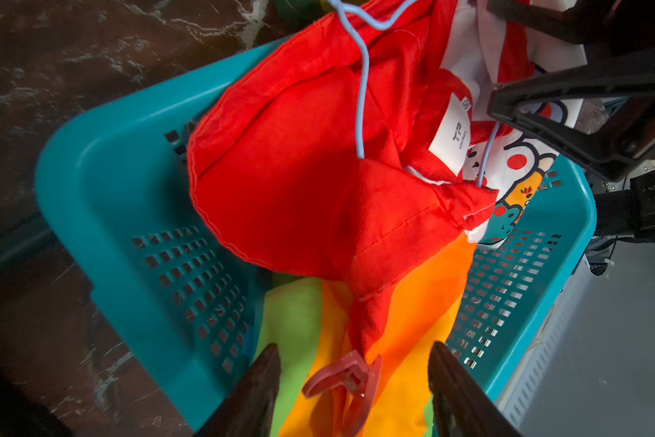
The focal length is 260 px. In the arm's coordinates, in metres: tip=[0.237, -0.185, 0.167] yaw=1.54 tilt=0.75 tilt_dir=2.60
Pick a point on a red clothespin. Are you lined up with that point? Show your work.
Red clothespin: pixel (351, 374)
Going straight down, the gripper lands at: (315, 319)
Offset right in the picture ≈ 0.010 m
Offset up in the picture ≈ -0.017 m
Picture right, in the arm's axes = (cos(yaw), sin(yaw)) = (cos(1.54), sin(1.54)) = (0.031, 1.000)
Picture up, in the arm's axes = (-sin(yaw), cos(yaw)) = (-1.000, 0.031)
Move = offset right × picture right + offset up × picture up = 0.010 × (0.031, 1.000) + (-0.017) × (-1.000, 0.031) = (0.017, 0.009) m
New position = tip + move = (0.237, -0.185) + (0.017, 0.009) = (0.254, -0.176) m
Distance to move = √(0.017² + 0.009²) = 0.019 m
Lined up (within 0.02 m)? 0.019 < 0.02, so yes
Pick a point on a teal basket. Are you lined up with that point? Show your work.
Teal basket: pixel (176, 293)
Going straight down, the gripper lands at: (315, 319)
Offset right in the picture ≈ -0.070 m
Offset up in the picture ≈ 0.016 m
Picture right, in the arm's axes = (cos(yaw), sin(yaw)) = (cos(1.54), sin(1.54)) = (0.031, 1.000)
Picture up, in the arm's axes = (-sin(yaw), cos(yaw)) = (-1.000, 0.031)
Move = offset right × picture right + offset up × picture up = -0.070 × (0.031, 1.000) + 0.016 × (-1.000, 0.031) = (-0.018, -0.070) m
New position = tip + move = (0.237, -0.185) + (-0.018, -0.070) = (0.219, -0.255) m
Distance to move = √((-0.018)² + (-0.070)²) = 0.072 m
Lined up (within 0.02 m)? 0.072 ≥ 0.02, so no
